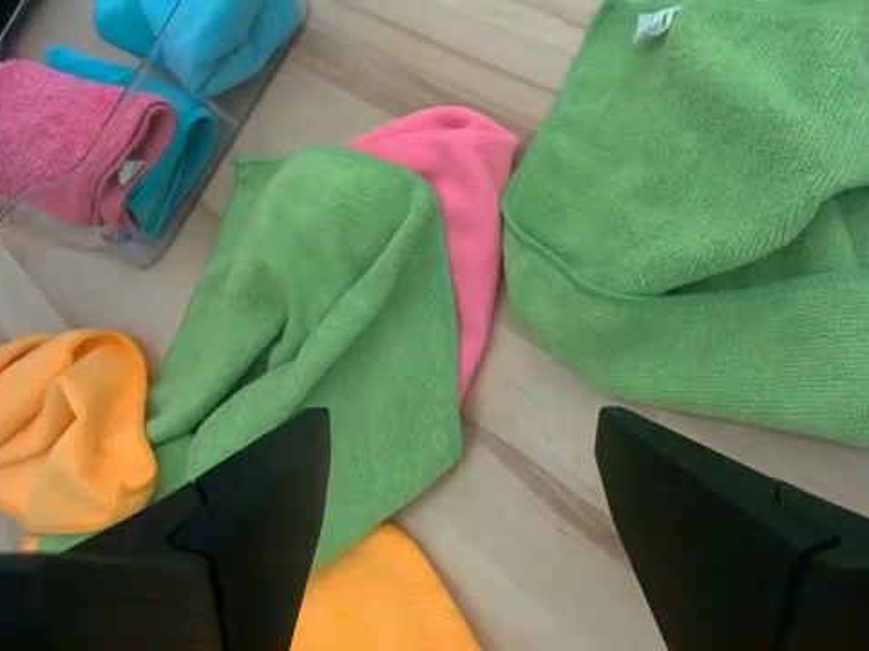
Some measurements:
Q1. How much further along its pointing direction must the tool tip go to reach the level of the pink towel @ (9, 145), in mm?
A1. 261 mm.

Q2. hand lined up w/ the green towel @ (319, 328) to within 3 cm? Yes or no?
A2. No.

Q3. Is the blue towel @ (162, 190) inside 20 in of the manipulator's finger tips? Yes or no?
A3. Yes.

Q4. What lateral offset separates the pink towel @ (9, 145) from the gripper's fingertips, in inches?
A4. 9.8 in left.

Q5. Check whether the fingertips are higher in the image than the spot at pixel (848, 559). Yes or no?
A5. Yes.

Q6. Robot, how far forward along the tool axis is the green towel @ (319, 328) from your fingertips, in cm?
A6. 18.6 cm.

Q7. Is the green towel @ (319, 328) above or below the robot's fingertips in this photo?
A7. Above.

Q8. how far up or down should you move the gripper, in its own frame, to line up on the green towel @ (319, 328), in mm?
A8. 49 mm down.

